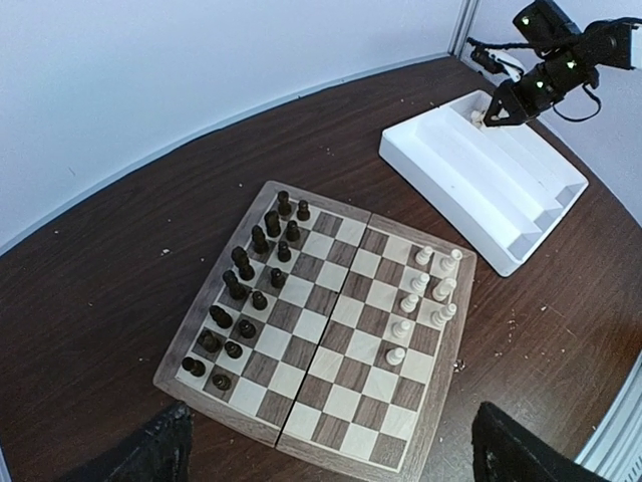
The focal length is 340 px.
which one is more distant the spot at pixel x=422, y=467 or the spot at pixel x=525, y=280 spot at pixel x=525, y=280
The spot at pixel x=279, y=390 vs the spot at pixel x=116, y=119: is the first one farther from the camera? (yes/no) no
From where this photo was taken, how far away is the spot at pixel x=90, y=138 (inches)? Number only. 15.9
